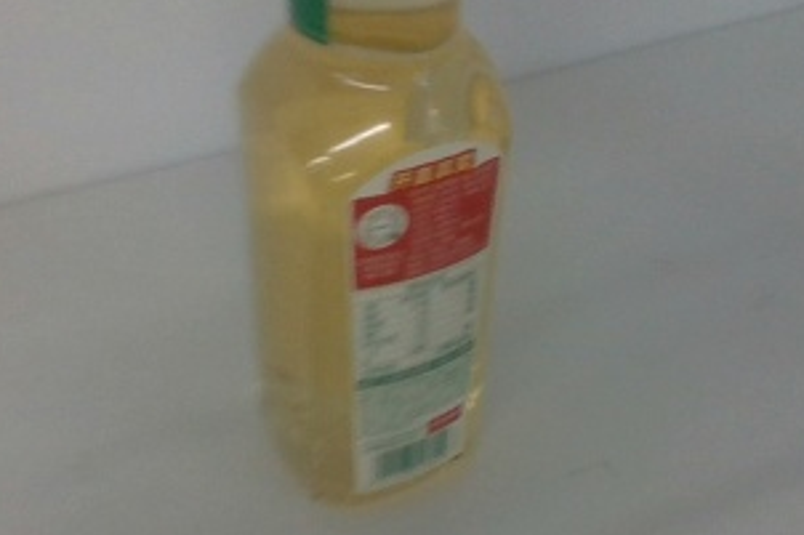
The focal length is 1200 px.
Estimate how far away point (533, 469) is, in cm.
38.6
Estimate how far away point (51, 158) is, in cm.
47.1
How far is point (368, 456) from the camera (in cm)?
35.2
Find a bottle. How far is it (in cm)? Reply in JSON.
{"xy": [374, 99], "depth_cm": 28.1}
